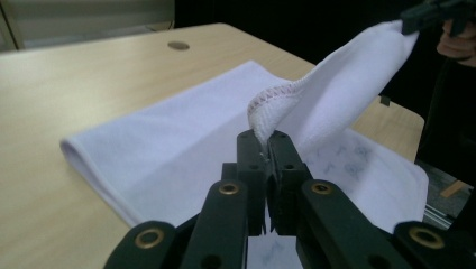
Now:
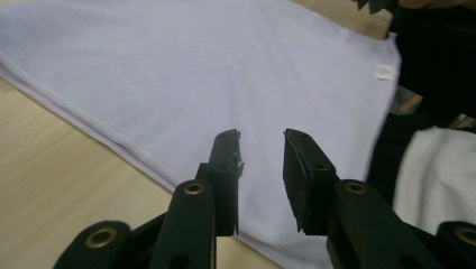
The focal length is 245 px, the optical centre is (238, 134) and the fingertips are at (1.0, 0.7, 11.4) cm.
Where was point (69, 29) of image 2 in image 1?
[143, 142]
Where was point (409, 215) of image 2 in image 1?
out of view
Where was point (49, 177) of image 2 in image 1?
out of view
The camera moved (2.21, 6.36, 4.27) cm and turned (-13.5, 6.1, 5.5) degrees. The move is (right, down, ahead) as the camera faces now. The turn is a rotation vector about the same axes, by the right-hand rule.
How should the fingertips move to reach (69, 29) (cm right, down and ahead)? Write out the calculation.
Match in image 1: (143, 142)
Lens distortion: small
Corrected for the turn = (143, 142) rotated by (13.5, -6.1, -5.5) degrees = (108, 94)
Parallax in y = 94 − 29 = 65 px
Pixels from centre = 94 − 134 = -40 px
Depth = (focal length × move down − pixels from centre × move ahead) / parallax = (245 × 6.36 − (-40) × 4.27) / 65 = (1558.2 − (-170.8)) / 65 = 1729 / 65 = 26.6 cm
Right of the camera ≈ -18.6 cm
Down from the camera ≈ -11.6 cm
From the fingertips = (right, down, depth) − fingertips = (-18.6, -11.6, 26.6) − (1.0, 0.7, 11.4) = (-19.6, -12.3, 15.2) cm
If I closed now, would that point be between the fingertips? no
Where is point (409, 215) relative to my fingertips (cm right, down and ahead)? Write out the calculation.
Match in image 1: out of view, so can't triangulate
Estimated depth ≈ 24.8 cm
Right of the camera ≈ 17.6 cm
Down from the camera ≈ 8.3 cm
From the fingertips = (right, down, depth) − fingertips = (17.6, 8.3, 24.8) − (1.0, 0.7, 11.4) = (16.6, 7.6, 13.4) cm
If I closed now, would that point be between the fingertips? no
